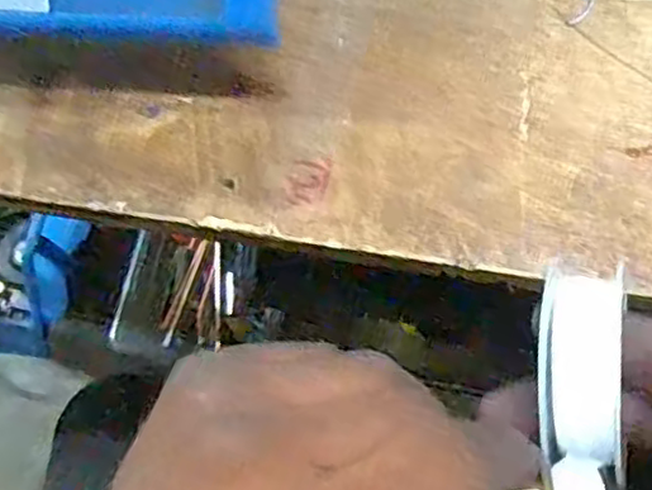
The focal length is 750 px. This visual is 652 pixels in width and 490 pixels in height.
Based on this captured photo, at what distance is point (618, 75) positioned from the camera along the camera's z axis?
26.9 cm

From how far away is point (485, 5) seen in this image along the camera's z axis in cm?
28.8

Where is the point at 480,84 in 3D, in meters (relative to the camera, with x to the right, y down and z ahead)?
(0.060, -0.062, 0.276)

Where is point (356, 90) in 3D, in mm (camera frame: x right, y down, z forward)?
(13, -60, 281)

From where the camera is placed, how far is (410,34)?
289 millimetres

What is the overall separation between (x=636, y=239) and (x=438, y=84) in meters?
0.092

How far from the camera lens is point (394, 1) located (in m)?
0.296

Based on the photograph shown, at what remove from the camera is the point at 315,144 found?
10.81 inches

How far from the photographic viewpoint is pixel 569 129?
264 mm

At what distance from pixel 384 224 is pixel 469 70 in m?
0.071

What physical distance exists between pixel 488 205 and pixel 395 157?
38 mm

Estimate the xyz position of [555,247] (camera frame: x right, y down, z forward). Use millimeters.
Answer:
(79, 0, 250)

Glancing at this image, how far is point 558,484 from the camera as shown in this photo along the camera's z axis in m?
0.180

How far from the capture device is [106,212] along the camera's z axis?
11.13 inches

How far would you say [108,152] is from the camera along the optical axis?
287 mm
